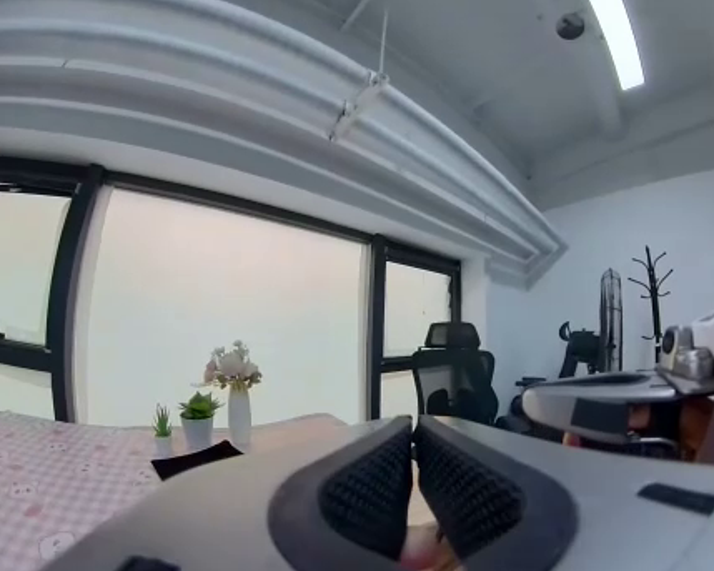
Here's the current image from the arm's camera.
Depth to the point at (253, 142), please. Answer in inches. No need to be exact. Roughly 44 inches
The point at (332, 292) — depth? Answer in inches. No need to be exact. Roughly 65 inches
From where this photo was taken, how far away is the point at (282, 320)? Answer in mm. Roughly 1456 millimetres
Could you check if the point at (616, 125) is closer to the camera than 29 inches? No
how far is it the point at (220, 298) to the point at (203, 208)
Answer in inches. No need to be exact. Roughly 20 inches
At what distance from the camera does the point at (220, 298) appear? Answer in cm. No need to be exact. Roughly 131 centimetres
